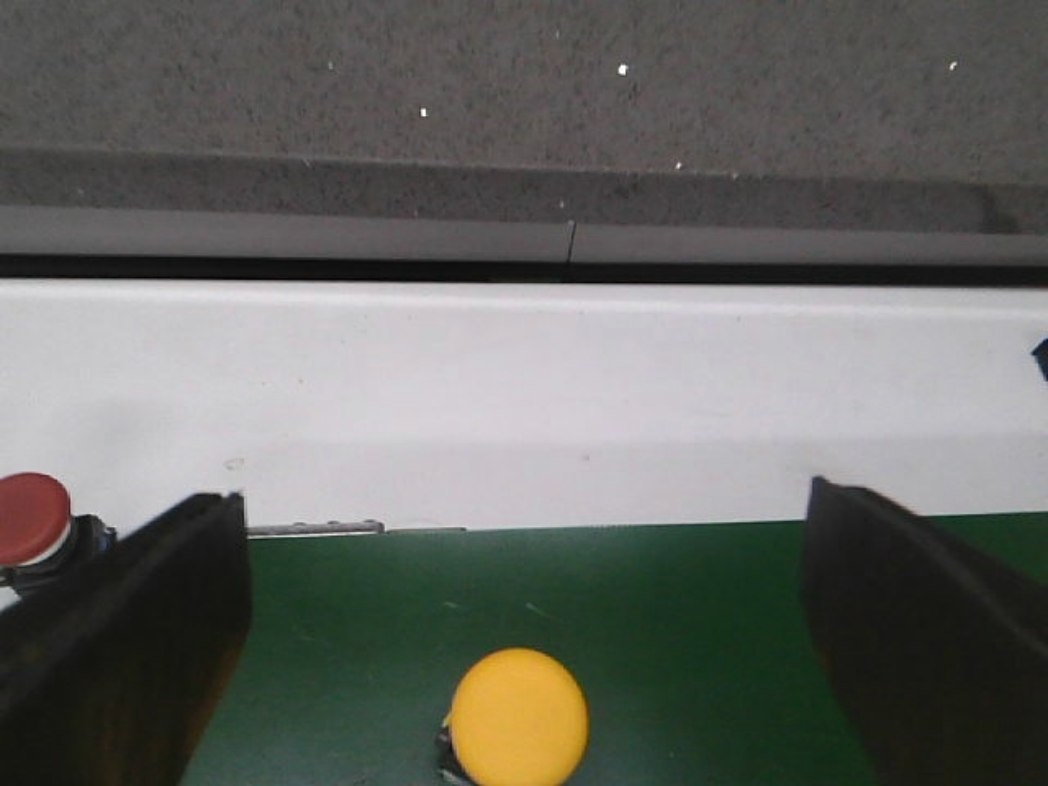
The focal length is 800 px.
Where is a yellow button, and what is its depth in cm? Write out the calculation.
Location: (518, 721)
Edges: (449, 717), (587, 717)
Apparent size = 587 − 449 = 138 px
Actual size ≈ 3.3 cm
Depth = focal length × actual size / apparent size = 800 × 3.3 / 138 = 19.1 cm
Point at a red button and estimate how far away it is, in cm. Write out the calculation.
Location: (35, 500)
Edges: (35, 474), (35, 557)
Apparent size = 557 − 474 = 83 px
Actual size ≈ 3.3 cm
Depth = focal length × actual size / apparent size = 800 × 3.3 / 83 = 31.8 cm
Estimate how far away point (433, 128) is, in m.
0.422
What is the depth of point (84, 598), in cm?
7.9
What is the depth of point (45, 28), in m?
0.439
